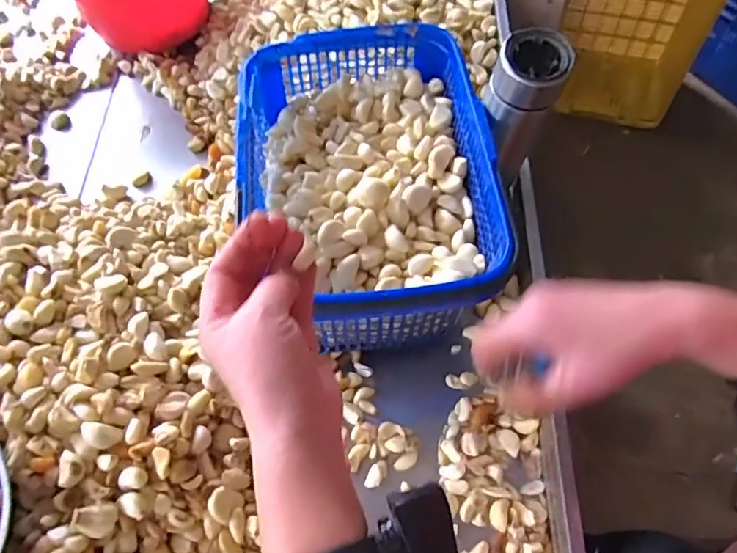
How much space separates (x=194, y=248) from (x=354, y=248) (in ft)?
0.747

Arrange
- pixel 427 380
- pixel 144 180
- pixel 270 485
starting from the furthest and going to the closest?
1. pixel 144 180
2. pixel 427 380
3. pixel 270 485

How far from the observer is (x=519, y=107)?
0.491 metres

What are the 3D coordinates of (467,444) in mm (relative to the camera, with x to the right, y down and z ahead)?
(100, 172, 515)

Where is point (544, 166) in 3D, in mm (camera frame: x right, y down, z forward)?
(528, -321, 1626)

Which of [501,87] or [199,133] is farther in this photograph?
[199,133]

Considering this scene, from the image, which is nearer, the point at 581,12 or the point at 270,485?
the point at 270,485

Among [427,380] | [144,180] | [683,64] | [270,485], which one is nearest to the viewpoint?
[270,485]

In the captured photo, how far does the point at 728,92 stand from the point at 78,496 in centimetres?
173.6

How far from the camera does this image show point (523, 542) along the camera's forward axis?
18.44 inches

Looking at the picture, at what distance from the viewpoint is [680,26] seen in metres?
1.428

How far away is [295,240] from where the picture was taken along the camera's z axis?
342 mm

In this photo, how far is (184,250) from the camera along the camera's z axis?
0.622m

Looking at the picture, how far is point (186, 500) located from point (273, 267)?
10.75 inches

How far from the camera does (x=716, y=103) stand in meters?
1.546

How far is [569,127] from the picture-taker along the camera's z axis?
1.592 m

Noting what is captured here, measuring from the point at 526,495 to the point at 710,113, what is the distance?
147.6cm

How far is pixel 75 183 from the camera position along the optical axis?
0.734m

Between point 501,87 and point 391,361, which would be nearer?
point 501,87

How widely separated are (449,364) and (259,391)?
356 mm

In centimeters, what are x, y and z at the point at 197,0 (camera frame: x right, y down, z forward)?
(-25.3, -40.2, 81.4)

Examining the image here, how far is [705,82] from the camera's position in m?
1.537

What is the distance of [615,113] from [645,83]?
101 mm
